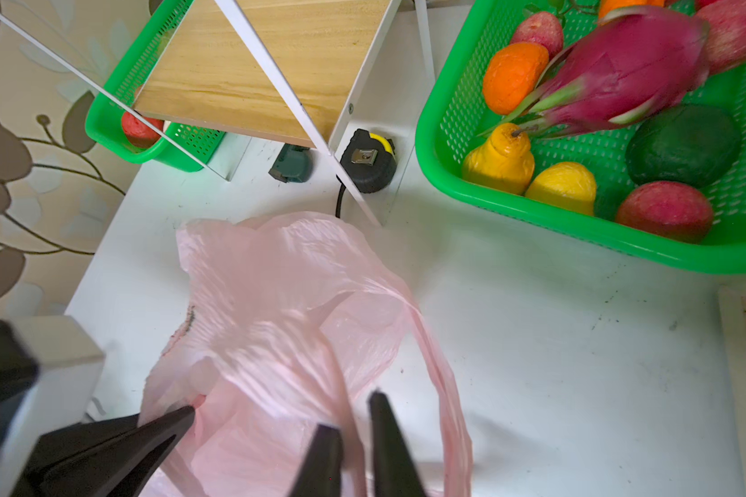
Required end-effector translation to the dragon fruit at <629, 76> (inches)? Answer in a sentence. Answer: In the end effector's own frame, reaching the dragon fruit at <629, 76> takes a move of 9.0 in right, 3.5 in up and 8.6 in forward.
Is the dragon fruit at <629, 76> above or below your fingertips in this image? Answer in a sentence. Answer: In the image, the dragon fruit at <629, 76> is above the fingertips.
